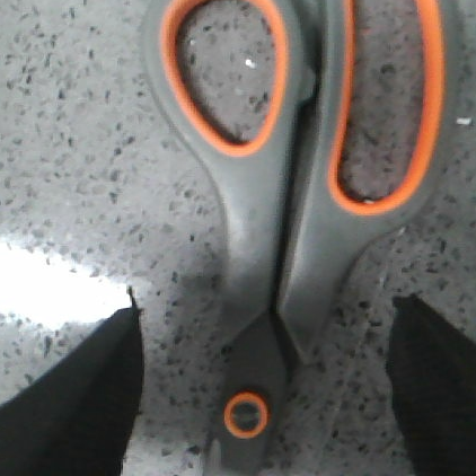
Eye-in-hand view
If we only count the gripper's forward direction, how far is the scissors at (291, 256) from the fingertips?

0.9 in

